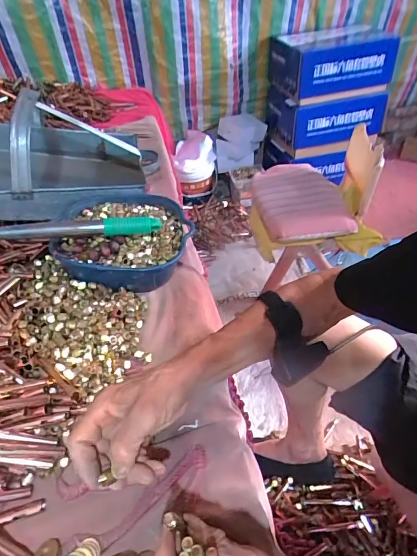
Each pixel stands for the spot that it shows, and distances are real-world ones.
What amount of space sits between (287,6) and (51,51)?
0.989 metres

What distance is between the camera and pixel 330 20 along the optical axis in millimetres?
1638

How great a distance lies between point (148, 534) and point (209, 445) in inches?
4.20

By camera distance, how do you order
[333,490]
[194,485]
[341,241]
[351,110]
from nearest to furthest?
[194,485] → [333,490] → [341,241] → [351,110]

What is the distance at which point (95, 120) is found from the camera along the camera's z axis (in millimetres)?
1314

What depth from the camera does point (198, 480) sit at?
1.326 ft

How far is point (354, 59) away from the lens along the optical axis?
1.447 metres

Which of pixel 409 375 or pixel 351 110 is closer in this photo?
pixel 409 375

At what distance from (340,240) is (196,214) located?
2.402ft

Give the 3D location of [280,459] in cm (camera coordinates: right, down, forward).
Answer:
(15.1, 38.2, 78.8)

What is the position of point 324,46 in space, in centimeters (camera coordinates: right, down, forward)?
(47.0, -93.5, 151.9)

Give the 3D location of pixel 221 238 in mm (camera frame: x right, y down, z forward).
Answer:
(53, -163, 1535)

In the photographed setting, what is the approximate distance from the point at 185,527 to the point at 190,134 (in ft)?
5.537

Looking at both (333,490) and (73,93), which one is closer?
(333,490)

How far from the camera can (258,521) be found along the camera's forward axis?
39.2 cm

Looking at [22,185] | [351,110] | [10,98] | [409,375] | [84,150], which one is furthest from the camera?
[351,110]

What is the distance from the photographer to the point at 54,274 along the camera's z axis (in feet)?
1.962

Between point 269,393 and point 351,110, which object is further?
point 351,110

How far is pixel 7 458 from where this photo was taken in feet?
1.359

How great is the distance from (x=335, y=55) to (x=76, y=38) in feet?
3.202

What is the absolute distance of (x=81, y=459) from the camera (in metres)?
0.335

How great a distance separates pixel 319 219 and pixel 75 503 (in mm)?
880

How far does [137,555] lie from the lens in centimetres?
36.4
